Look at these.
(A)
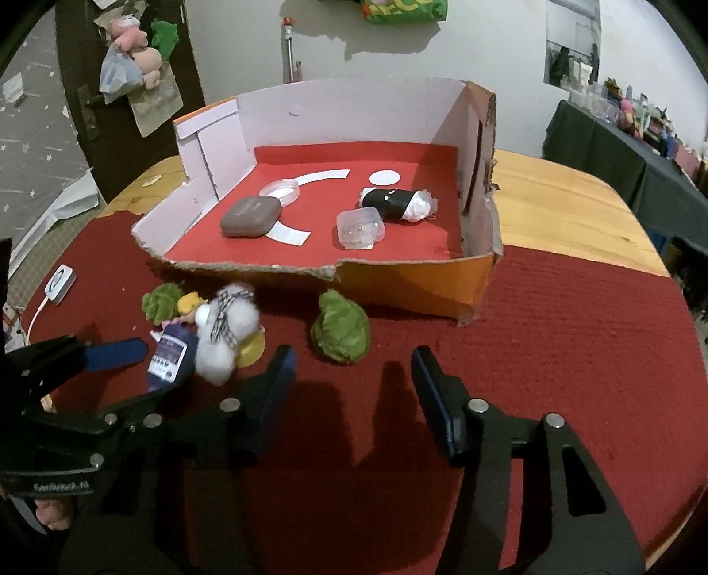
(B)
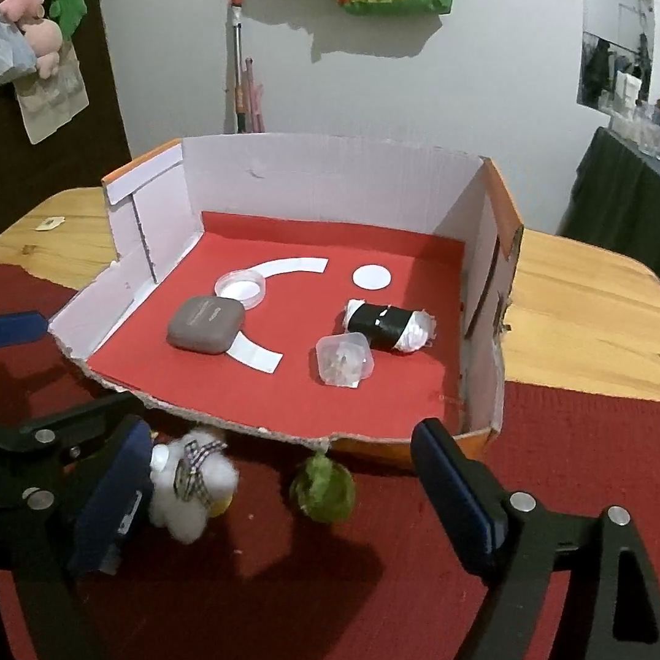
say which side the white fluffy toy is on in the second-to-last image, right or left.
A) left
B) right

A

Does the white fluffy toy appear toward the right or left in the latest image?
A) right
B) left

B

